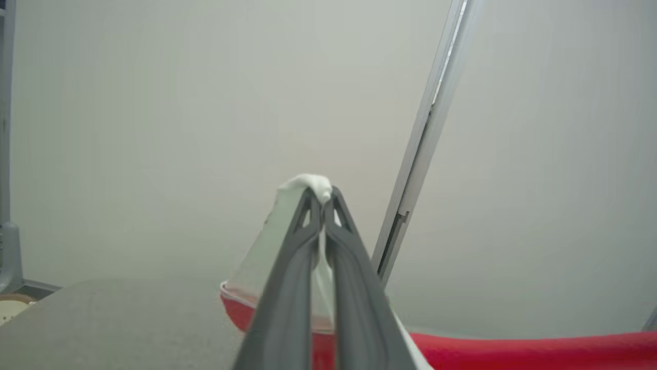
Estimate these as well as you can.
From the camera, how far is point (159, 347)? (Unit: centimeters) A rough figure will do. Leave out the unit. 30
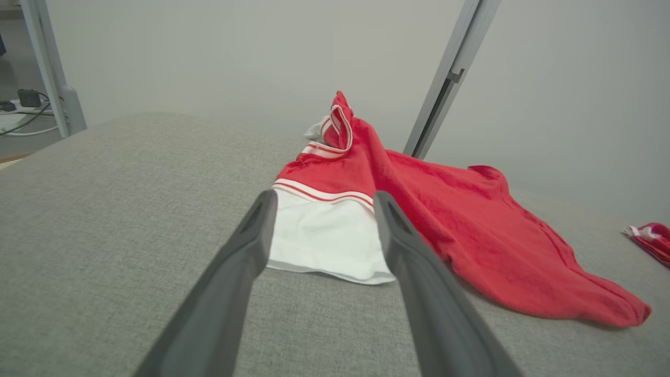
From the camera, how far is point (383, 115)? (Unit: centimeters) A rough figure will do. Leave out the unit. 69
